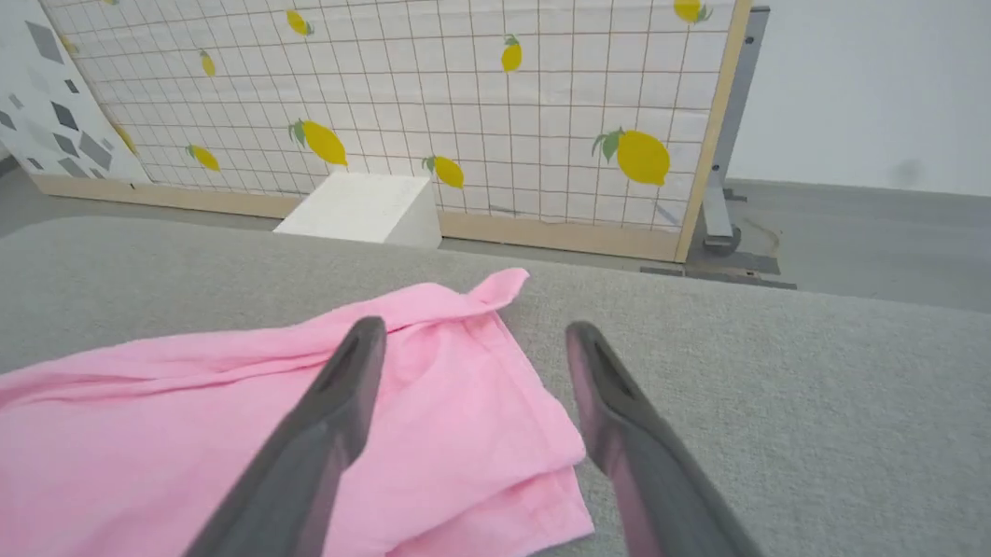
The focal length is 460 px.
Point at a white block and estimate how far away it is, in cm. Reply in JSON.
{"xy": [360, 210], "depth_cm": 82.9}
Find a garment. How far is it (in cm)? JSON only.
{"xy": [459, 422], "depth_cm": 21.1}
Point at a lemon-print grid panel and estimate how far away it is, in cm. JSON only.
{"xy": [459, 68], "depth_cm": 72.9}
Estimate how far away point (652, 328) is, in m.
0.27
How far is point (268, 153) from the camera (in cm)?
98.7
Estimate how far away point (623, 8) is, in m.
0.60
